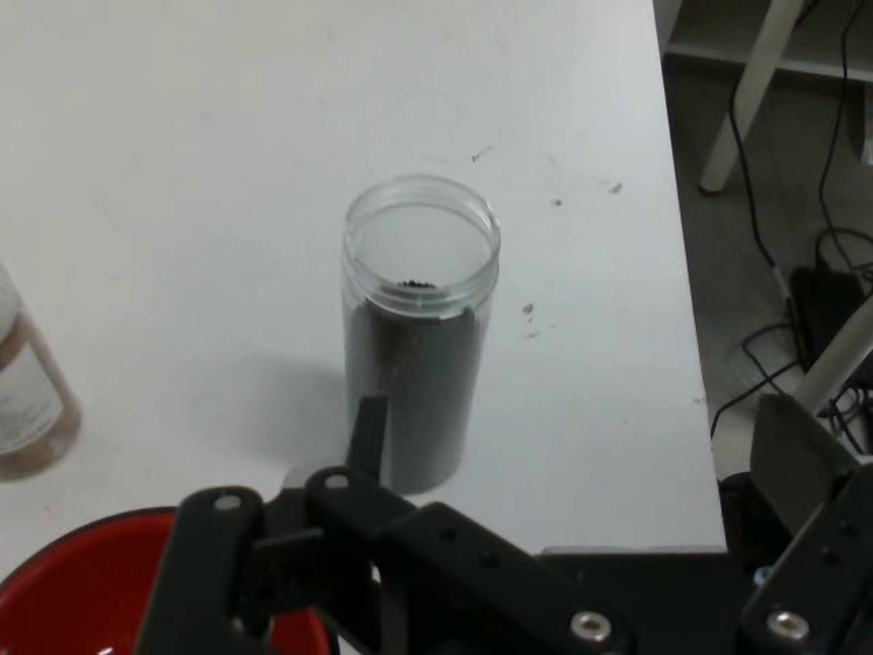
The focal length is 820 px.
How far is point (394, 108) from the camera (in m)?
0.628
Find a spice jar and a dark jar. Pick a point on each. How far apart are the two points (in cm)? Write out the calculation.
Spice jar: pixel (21, 400), depth ≈ 39.3 cm
Dark jar: pixel (416, 336), depth ≈ 32.7 cm
Gap in the image plane ≈ 19.1 cm
Depth gap = 39.3 − 32.7 = 6.6 cm
Total distance = √(gap in the image plane² + depth gap²) = √(19.1² + 6.6²) = 20.2 cm
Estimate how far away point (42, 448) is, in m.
0.427
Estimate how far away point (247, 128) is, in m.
0.602
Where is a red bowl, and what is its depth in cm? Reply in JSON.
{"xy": [68, 595], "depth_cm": 36.0}
